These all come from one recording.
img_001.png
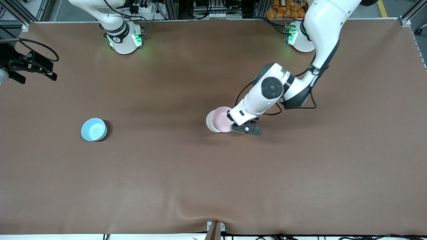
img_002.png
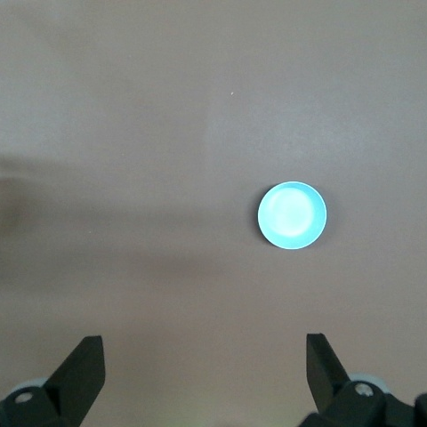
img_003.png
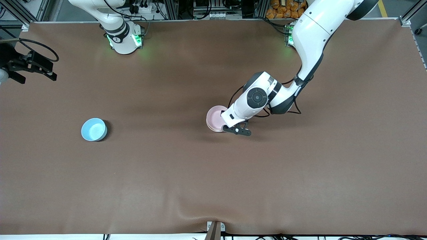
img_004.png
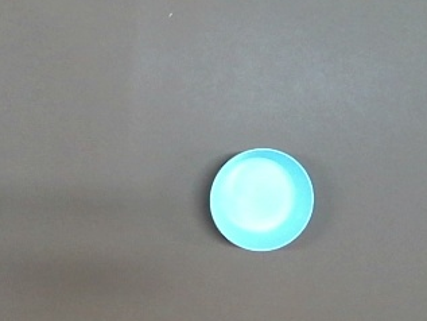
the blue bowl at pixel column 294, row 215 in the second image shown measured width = 12.3 centimetres
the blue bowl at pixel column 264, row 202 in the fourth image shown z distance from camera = 62.7 centimetres
